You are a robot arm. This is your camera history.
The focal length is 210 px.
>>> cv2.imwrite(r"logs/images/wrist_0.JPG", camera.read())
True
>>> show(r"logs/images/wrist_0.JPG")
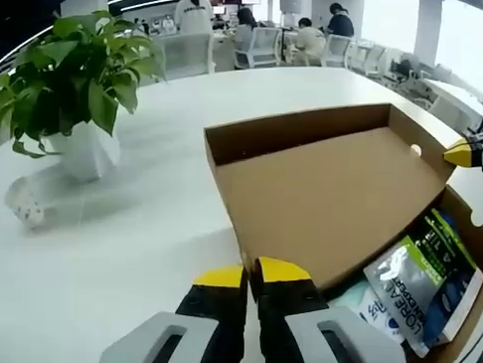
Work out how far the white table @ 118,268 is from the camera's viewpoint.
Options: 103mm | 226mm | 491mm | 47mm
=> 226mm
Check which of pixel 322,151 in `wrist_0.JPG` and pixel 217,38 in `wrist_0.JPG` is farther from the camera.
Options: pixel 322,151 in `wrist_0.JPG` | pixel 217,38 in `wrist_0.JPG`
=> pixel 217,38 in `wrist_0.JPG`
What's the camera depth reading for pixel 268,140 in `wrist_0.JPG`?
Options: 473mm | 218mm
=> 218mm
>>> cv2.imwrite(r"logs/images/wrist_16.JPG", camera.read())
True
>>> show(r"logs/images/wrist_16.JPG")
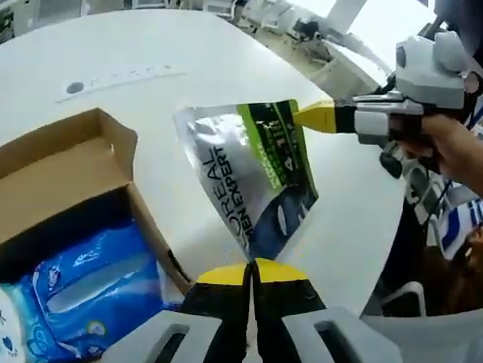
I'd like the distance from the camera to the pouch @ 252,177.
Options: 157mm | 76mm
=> 157mm
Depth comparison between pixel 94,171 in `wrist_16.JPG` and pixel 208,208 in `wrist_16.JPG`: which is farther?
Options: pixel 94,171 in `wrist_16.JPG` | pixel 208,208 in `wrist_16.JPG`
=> pixel 208,208 in `wrist_16.JPG`
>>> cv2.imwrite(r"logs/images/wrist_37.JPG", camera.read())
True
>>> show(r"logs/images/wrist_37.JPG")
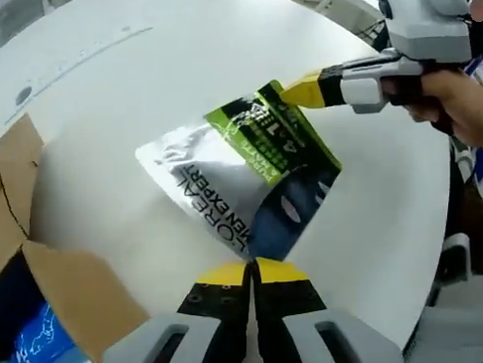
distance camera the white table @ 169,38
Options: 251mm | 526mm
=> 251mm
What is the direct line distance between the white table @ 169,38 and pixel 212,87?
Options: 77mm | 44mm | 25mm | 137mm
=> 137mm
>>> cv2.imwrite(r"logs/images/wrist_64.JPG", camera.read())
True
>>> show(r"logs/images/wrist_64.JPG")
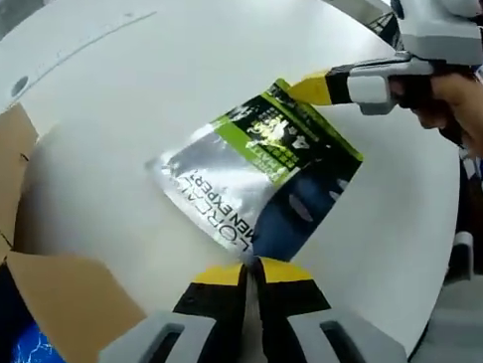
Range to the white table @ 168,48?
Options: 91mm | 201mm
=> 201mm
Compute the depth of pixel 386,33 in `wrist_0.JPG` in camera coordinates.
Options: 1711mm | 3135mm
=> 3135mm
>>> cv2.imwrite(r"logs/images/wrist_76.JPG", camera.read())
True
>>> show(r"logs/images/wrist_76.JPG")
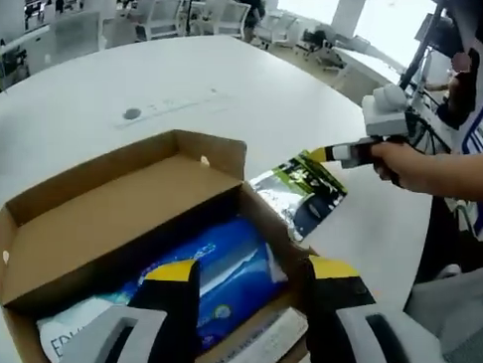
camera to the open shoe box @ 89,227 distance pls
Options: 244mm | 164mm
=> 164mm
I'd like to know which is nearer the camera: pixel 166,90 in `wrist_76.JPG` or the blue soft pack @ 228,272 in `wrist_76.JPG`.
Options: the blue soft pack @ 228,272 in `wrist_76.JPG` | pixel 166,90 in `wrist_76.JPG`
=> the blue soft pack @ 228,272 in `wrist_76.JPG`
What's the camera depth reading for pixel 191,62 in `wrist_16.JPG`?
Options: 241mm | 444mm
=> 444mm
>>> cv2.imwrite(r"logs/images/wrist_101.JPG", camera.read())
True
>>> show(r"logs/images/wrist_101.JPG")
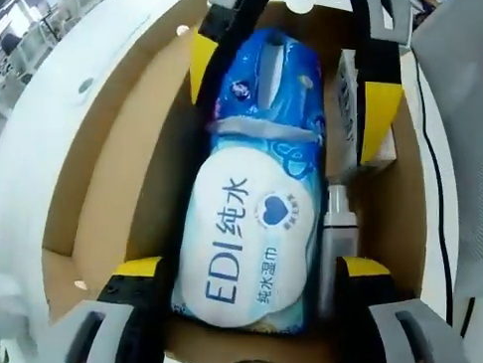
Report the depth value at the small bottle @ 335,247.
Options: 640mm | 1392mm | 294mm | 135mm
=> 135mm
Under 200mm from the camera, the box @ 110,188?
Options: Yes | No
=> Yes
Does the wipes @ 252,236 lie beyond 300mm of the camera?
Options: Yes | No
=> No
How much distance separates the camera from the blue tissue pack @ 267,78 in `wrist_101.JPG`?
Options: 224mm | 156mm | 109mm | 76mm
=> 156mm
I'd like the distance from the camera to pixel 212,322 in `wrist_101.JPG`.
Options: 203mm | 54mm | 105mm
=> 105mm
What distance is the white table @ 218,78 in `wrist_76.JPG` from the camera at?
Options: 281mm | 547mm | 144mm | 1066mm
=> 547mm
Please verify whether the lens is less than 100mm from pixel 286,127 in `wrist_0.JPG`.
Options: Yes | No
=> No
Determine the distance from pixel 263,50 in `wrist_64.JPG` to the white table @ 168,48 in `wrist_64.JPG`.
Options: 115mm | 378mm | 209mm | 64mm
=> 115mm
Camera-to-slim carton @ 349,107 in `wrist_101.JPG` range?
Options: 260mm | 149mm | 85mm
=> 149mm
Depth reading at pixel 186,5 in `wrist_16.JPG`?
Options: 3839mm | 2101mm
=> 2101mm
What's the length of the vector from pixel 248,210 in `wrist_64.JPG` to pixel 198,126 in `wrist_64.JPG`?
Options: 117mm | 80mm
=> 80mm
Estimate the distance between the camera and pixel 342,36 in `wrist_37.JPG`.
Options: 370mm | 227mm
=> 370mm
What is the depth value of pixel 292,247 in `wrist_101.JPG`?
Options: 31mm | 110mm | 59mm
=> 110mm
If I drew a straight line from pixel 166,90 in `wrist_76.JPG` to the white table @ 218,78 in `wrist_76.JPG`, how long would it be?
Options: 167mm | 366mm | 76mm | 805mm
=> 167mm
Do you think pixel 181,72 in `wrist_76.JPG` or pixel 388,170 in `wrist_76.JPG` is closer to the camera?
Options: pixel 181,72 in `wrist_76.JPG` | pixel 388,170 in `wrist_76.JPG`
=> pixel 388,170 in `wrist_76.JPG`
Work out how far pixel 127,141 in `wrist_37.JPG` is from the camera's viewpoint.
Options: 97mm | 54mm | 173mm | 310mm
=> 173mm
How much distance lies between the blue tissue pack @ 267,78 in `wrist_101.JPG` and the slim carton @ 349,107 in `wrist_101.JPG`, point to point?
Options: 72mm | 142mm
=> 72mm
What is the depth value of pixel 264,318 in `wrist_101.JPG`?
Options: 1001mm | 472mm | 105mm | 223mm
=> 105mm
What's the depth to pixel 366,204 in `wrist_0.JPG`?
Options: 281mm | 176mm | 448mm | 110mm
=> 176mm
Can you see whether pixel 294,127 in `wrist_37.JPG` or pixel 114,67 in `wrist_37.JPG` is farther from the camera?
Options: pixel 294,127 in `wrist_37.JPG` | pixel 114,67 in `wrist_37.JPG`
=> pixel 114,67 in `wrist_37.JPG`
